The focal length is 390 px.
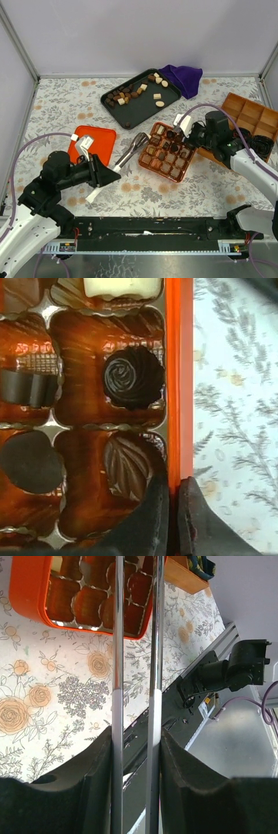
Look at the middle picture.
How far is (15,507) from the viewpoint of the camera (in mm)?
175

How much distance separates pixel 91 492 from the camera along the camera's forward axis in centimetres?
17.1

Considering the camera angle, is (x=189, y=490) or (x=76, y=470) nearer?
(x=189, y=490)

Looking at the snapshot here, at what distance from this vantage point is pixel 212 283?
334mm

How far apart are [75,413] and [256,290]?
9.70 inches

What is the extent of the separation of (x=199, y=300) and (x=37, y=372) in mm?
191

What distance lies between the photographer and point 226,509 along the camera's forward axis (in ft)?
1.017

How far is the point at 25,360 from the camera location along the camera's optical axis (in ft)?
0.597

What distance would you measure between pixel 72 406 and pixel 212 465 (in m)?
0.168

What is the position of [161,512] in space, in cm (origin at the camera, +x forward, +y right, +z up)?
(10.2, 0.6, -2.5)

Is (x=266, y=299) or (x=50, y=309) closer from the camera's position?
(x=50, y=309)

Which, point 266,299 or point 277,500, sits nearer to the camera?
point 277,500

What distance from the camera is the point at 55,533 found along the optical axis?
16.6cm

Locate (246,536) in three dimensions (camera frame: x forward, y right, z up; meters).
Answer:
(0.313, 0.091, -0.100)

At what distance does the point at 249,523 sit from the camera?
316mm

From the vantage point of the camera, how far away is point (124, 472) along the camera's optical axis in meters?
0.164

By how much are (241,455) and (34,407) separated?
20.1 cm

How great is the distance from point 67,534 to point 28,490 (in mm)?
25

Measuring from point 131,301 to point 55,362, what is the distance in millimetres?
43

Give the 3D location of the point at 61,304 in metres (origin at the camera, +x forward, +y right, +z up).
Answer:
(0.172, -0.033, 0.048)

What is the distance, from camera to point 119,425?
0.167 meters

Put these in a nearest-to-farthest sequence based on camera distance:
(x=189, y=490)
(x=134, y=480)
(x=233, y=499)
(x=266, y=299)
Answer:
(x=189, y=490) < (x=134, y=480) < (x=233, y=499) < (x=266, y=299)

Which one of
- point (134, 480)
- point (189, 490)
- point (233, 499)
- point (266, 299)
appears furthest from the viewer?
point (266, 299)
